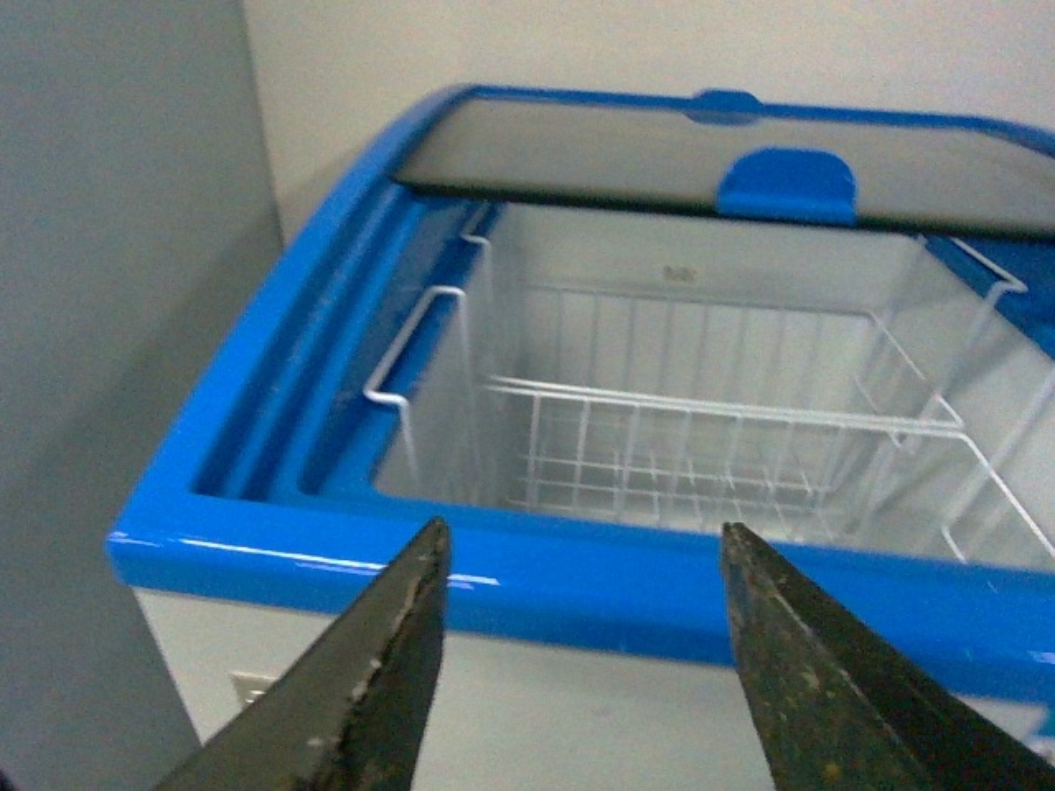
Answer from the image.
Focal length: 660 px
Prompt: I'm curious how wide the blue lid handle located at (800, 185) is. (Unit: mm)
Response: 39 mm.

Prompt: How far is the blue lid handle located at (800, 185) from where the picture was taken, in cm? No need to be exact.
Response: 38 cm.

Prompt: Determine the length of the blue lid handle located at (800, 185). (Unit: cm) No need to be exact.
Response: 8 cm.

